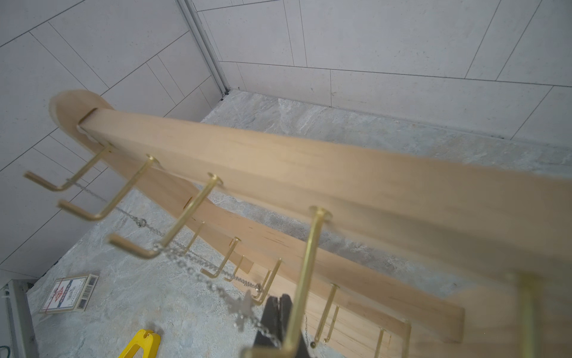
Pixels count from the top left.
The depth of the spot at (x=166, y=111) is 0.615 m.
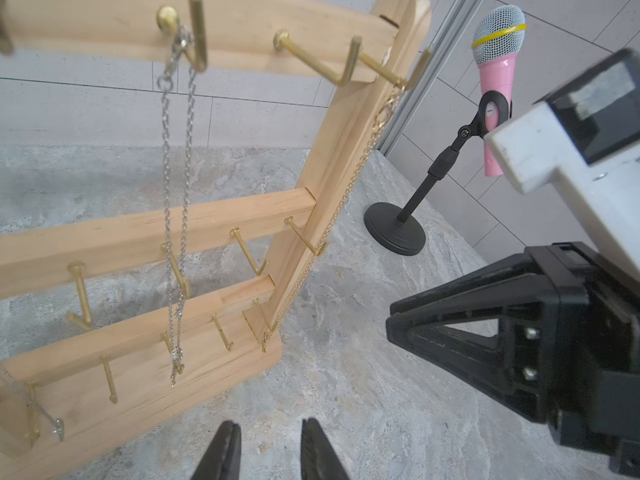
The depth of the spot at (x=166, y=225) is 0.133 m.
